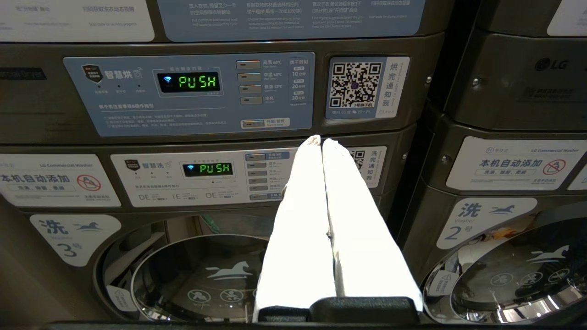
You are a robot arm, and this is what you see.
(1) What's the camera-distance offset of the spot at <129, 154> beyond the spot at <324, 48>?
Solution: About 7.0cm.
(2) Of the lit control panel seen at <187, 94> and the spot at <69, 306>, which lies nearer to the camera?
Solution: The lit control panel seen at <187, 94>.
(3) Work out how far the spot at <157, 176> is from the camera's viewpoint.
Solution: About 44.5cm.
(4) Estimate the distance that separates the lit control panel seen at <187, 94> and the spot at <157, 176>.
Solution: About 14.7cm.
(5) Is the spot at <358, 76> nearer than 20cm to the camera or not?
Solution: No.
